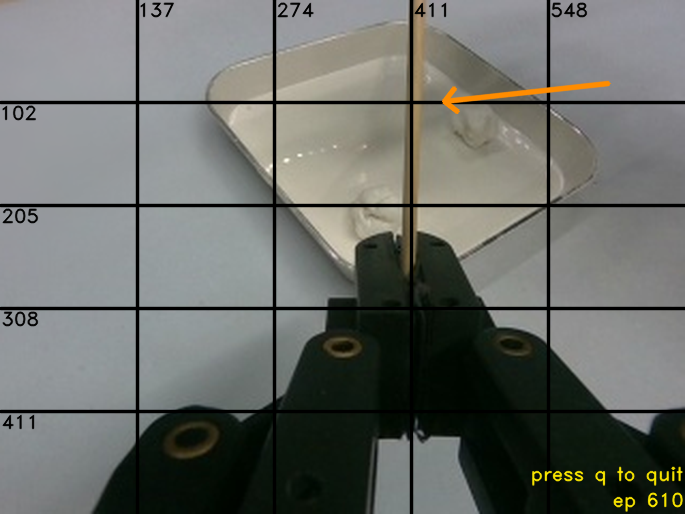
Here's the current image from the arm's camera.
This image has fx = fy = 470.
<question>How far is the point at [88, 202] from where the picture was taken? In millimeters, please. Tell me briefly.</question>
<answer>The point at [88, 202] has a depth from the camera of 199 mm.</answer>
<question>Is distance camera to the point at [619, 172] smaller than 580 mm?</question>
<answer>Yes.</answer>
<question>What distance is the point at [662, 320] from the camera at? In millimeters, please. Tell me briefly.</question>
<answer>The estimated depth of the point at [662, 320] from the camera is 189 mm.</answer>
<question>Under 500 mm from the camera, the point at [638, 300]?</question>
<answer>Yes.</answer>
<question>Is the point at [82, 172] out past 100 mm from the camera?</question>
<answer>Yes.</answer>
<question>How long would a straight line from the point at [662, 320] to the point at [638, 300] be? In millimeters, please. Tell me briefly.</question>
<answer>The distance from the point at [662, 320] to the point at [638, 300] is 11 mm.</answer>
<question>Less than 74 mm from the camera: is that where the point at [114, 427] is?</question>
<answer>No.</answer>
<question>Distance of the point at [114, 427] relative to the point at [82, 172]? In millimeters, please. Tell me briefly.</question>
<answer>Going straight from the point at [82, 172] to the point at [114, 427] covers 118 mm.</answer>
